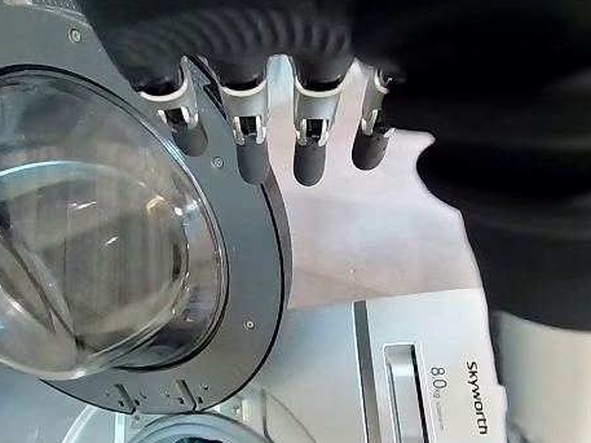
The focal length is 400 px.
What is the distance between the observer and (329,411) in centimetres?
41.3

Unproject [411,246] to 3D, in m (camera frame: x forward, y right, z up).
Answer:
(0.893, 0.257, -0.057)

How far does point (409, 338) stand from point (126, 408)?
348 mm

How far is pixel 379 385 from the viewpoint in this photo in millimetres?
403

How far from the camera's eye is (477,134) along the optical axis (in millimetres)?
62

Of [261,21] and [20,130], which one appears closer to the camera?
[261,21]

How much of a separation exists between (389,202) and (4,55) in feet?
2.517

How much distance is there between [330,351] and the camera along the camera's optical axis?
1.411 feet

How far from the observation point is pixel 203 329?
1.329ft

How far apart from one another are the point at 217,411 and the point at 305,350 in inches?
5.15

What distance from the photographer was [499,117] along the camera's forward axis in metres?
0.059

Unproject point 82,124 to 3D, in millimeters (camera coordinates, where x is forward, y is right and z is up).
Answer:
(328, -170, 76)

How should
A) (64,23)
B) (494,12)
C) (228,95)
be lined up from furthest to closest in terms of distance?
(64,23) > (228,95) > (494,12)

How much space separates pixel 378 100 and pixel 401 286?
814mm

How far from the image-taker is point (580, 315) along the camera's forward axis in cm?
6.9

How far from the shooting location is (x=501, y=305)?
79 millimetres

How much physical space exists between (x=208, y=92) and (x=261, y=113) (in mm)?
169

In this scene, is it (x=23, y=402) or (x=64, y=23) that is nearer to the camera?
(x=64, y=23)

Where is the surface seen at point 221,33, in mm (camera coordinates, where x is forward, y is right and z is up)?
(79, -14, 35)

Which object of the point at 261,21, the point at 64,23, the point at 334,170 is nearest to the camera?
the point at 261,21

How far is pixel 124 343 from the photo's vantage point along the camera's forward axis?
40.3cm

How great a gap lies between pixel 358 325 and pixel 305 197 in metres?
0.602

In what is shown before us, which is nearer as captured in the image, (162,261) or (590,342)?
(590,342)
